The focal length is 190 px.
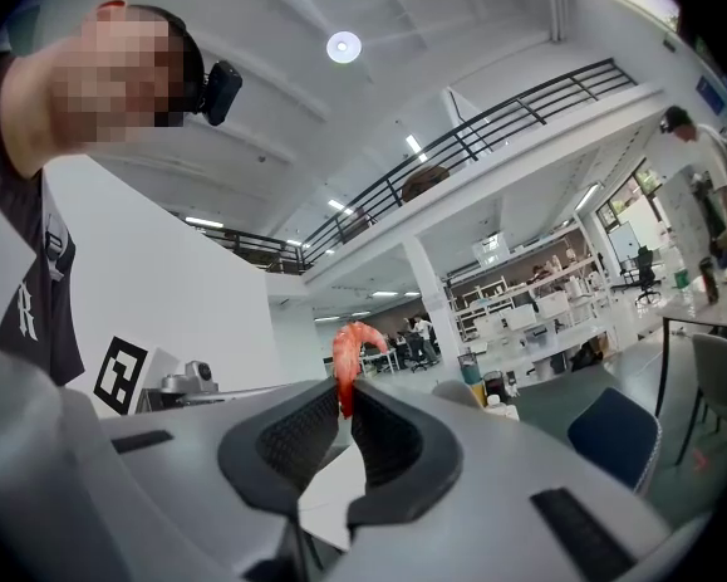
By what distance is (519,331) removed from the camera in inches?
73.41

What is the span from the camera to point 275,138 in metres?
3.277

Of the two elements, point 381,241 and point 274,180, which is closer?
point 381,241

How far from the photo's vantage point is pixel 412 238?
103.22 inches

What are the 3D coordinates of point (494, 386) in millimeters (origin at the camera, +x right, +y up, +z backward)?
(1490, -1069, -1795)

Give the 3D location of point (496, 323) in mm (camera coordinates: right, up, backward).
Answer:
(1639, -397, -2070)

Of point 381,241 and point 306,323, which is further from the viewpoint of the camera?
point 306,323

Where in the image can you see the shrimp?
(352,350)

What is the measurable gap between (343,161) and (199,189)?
3916 mm

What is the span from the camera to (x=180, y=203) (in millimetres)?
3617

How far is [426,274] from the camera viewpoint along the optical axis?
251.7 centimetres

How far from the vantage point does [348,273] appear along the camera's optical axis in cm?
338.1

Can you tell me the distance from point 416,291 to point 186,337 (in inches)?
249.27

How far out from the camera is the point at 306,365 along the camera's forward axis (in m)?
4.734

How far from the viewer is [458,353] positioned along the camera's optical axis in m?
2.238

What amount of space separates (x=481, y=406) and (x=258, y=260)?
172.19 inches

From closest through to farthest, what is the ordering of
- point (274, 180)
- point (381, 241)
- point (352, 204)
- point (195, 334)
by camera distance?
point (195, 334)
point (381, 241)
point (352, 204)
point (274, 180)

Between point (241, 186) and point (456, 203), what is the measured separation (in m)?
5.119
